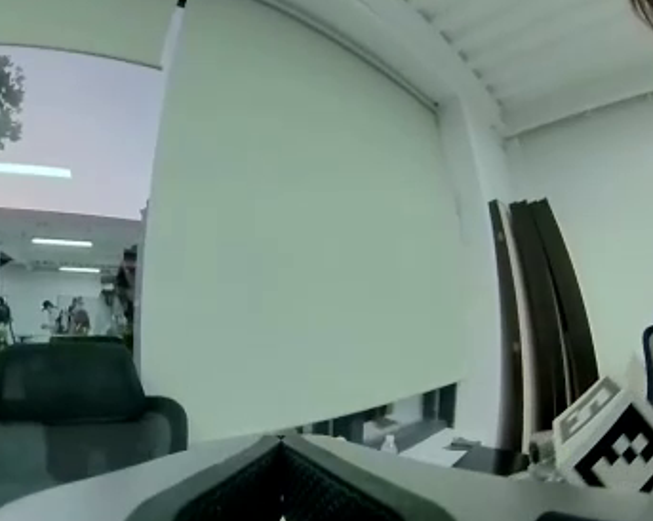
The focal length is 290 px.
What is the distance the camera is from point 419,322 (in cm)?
138.9

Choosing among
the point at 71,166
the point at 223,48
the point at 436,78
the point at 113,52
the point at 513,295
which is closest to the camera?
the point at 113,52

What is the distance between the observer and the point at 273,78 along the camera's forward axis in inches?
42.33

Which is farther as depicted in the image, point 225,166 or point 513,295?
point 513,295

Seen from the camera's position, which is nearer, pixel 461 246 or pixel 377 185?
pixel 377 185

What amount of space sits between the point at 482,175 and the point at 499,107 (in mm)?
1203

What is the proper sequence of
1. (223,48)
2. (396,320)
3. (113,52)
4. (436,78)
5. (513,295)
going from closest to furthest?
(113,52) < (223,48) < (396,320) < (513,295) < (436,78)

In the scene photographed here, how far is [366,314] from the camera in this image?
3.769ft

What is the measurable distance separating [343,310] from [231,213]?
1.765 feet

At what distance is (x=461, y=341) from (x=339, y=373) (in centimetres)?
102.3

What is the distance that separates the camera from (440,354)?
148.1 centimetres

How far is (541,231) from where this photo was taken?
5.357ft

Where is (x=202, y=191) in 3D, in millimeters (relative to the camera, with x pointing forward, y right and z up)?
(802, -364, 216)

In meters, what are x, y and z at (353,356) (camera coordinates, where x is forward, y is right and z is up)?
(1.063, 0.108, -0.366)

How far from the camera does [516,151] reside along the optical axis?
8.330 ft

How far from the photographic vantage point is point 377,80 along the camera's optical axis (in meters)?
1.603

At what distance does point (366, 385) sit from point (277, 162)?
0.915 m

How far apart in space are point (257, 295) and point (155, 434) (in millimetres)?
486

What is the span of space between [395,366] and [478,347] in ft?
2.614

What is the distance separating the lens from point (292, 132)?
107.7cm

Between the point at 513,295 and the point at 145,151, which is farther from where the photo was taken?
the point at 513,295

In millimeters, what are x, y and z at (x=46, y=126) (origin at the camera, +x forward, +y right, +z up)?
(568, -785, 427)

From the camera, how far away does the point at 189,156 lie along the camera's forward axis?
2.600 ft
